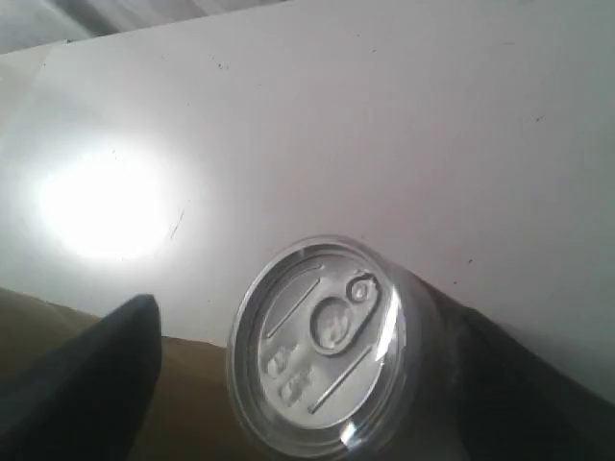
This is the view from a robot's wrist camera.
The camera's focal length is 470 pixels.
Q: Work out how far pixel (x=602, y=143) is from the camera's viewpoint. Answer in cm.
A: 21.0 centimetres
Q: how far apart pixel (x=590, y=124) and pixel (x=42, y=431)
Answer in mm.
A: 235 millimetres
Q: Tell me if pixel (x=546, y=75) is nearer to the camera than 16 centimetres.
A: no
